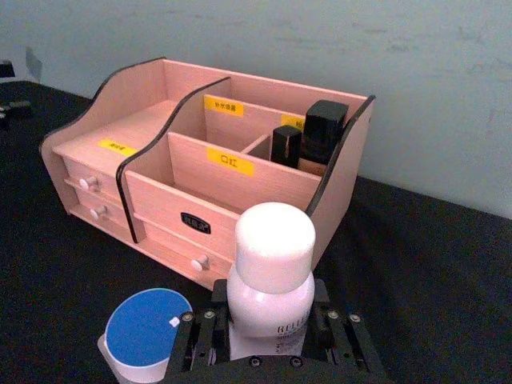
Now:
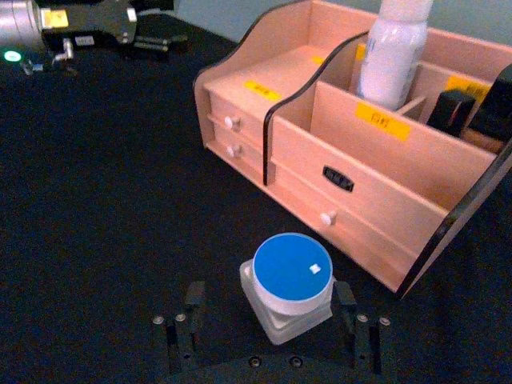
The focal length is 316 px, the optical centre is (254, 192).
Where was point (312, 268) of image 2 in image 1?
[172, 322]
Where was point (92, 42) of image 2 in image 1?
out of view
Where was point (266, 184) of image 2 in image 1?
[136, 242]
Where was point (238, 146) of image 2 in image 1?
[103, 207]
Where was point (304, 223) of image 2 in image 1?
[180, 274]
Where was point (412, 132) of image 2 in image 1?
[256, 167]
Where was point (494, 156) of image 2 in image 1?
[319, 178]
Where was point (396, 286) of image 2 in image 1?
hidden
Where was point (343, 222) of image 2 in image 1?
[215, 265]
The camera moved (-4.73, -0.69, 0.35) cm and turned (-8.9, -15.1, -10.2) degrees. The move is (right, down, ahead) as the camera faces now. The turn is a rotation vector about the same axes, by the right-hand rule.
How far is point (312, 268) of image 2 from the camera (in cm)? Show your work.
Match in image 1: (172, 322)
Lens distortion: small
Without the rotation = (172, 322) rotated by (8.9, 15.1, 10.2) degrees = (243, 256)
Parallax in x = 243 - 312 = -69 px
Pixels from centre = 243 - 254 = -11 px
Depth = (focal length * move right - pixels from centre * move ahead) / parallax = (316 * (-4.73) - (-11) * 0.35) / (-69) = (-1494.68 - (-3.85)) / (-69) = -1490.83 / (-69) = 21.6 cm
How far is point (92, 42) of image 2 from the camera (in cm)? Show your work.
Match in image 1: out of view, so can't triangulate
Depth by eye ~ 35.0 cm
